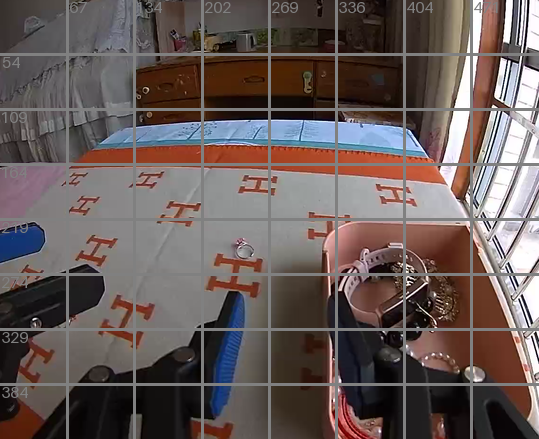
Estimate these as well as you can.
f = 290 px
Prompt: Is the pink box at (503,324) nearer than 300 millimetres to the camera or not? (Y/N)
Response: Y.

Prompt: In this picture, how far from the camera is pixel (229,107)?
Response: About 1291 millimetres.

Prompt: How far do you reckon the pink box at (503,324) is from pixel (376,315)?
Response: About 95 millimetres.

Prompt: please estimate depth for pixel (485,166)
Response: About 752 millimetres.

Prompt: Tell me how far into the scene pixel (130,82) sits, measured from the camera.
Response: About 1247 millimetres.

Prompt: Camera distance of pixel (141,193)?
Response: About 376 millimetres.

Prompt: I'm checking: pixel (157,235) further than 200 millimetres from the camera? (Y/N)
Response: Y.

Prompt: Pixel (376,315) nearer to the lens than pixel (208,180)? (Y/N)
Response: Y.

